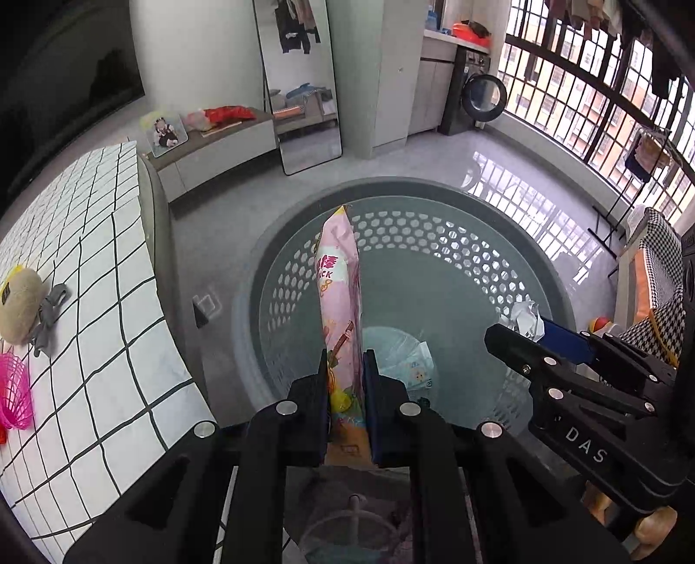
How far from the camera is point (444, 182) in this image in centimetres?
145.5

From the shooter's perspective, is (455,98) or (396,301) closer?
(396,301)

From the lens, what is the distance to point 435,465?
0.173 feet

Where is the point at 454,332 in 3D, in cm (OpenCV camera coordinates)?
(13.8, 5.5, 32.2)

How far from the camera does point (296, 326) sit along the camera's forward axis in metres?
0.263

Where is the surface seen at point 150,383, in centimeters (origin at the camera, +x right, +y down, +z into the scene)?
(-9.9, 4.7, 10.1)

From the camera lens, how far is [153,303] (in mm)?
125

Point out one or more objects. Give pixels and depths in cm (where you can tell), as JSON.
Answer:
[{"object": "pink snack wrapper", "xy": [340, 286], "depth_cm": 11.6}, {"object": "grey perforated basket", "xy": [439, 234], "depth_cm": 27.5}, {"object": "white grid cloth", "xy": [87, 278]}, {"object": "plush toy", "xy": [20, 304]}, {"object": "pale wrapper", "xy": [411, 360], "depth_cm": 36.9}, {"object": "pink spring toy", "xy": [15, 391]}]

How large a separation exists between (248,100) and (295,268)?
1.450 m

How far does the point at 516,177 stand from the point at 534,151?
0.701 metres

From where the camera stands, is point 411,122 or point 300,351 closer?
point 300,351

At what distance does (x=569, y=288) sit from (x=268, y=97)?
1.884m

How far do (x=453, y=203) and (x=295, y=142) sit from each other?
1.378 m

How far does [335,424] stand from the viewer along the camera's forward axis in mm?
92

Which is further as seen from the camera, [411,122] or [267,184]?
[411,122]

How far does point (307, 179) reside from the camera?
1.392 m

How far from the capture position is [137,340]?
11.2 centimetres

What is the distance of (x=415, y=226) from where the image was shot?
276 millimetres
